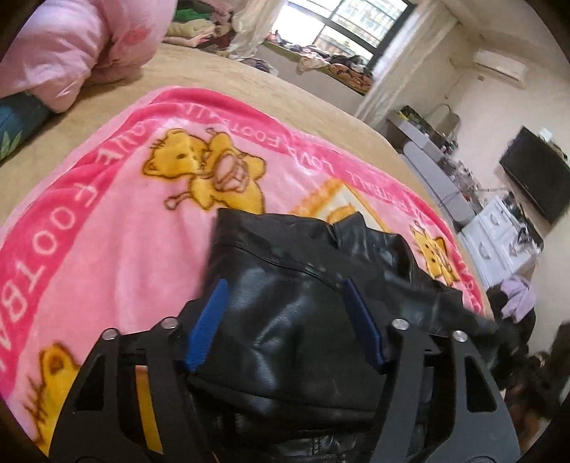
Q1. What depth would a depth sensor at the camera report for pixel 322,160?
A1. around 509 mm

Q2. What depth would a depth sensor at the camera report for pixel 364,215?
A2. around 420 mm

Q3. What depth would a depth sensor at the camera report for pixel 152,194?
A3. around 225 mm

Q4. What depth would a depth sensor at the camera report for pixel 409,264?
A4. around 322 mm

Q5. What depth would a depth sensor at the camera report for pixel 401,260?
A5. around 340 mm

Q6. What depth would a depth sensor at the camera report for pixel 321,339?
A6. around 165 mm

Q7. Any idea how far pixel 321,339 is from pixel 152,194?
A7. around 237 mm

